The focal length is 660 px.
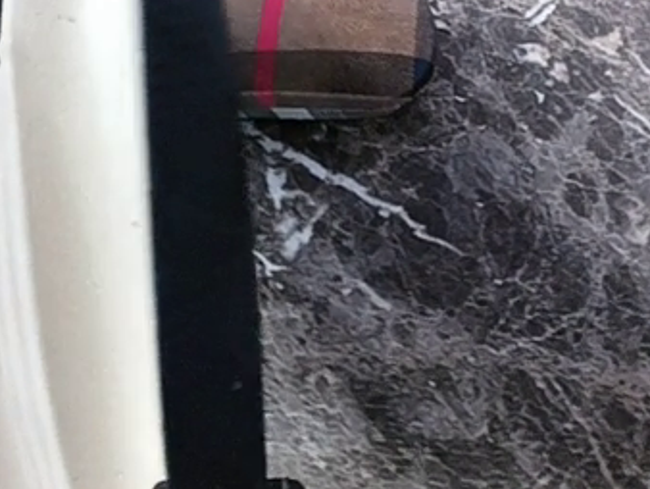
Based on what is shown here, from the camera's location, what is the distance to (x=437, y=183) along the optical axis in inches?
10.69

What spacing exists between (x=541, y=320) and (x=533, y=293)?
0.011 metres

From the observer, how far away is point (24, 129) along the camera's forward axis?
0.104 m

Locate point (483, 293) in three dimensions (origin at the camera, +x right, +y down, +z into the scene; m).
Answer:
(0.061, 0.019, 0.251)

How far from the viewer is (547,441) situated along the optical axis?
0.226 m

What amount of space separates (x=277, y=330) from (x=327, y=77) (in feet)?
0.345

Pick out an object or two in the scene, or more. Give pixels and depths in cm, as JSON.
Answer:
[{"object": "striped case", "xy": [329, 47], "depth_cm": 26.5}]

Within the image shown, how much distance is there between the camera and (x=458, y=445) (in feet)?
0.767

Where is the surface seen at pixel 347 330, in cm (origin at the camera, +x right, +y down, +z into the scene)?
(0.9, 3.4, 26.0)

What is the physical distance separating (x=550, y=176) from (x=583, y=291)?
49mm

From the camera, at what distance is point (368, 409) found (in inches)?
9.69

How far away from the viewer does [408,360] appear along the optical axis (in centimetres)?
24.9

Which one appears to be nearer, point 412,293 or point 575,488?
point 575,488

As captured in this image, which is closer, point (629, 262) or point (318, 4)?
point (629, 262)

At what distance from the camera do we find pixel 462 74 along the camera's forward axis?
28.6 cm

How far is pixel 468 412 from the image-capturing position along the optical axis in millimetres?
237

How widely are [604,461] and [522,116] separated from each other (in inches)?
5.64

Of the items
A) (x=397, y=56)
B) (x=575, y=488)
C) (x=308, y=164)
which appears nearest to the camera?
(x=575, y=488)
